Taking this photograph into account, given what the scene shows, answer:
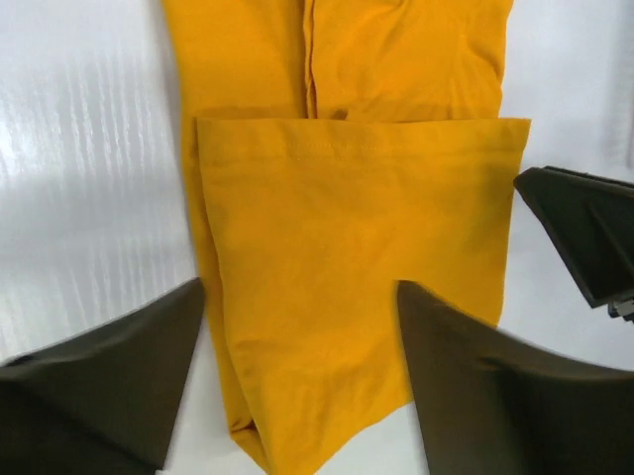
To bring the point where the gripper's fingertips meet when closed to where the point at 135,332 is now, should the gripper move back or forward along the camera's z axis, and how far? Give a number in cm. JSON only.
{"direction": "back", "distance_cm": 5.6}

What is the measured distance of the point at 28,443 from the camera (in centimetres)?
5.8

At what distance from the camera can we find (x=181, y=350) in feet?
0.399

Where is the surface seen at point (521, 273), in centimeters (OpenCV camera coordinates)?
(19.3, 3.0, 36.8)

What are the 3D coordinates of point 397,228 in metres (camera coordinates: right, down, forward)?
(0.049, -0.009, 0.243)

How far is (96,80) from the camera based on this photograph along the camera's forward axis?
0.161m

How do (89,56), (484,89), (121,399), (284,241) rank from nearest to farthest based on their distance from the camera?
(121,399), (89,56), (284,241), (484,89)

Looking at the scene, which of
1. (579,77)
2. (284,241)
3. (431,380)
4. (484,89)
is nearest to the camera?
(431,380)

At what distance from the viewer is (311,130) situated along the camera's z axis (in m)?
0.200

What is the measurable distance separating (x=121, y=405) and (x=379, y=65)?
0.207 meters

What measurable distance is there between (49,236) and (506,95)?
0.313 metres

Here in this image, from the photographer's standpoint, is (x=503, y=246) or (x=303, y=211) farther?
(x=503, y=246)

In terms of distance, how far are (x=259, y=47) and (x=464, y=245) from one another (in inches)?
7.31

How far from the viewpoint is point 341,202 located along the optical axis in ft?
0.721

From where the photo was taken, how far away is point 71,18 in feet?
0.500

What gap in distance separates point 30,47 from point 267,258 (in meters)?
0.131

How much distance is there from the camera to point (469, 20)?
25.0 cm

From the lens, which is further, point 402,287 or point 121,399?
point 402,287

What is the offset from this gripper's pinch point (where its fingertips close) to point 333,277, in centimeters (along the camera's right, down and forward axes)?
(1.4, 0.1, 7.3)

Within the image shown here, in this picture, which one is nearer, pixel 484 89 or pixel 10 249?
pixel 10 249

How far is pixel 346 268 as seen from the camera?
8.94 inches

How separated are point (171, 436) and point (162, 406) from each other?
14 mm

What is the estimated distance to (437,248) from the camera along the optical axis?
10.31 inches

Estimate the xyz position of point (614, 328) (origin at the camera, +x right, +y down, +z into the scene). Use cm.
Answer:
(40.5, 11.8, 52.6)

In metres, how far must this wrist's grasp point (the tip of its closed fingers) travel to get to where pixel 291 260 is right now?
0.060

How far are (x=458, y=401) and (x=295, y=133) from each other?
0.149m

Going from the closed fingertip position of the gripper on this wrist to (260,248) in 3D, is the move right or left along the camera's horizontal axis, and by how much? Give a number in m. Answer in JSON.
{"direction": "left", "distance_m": 0.024}
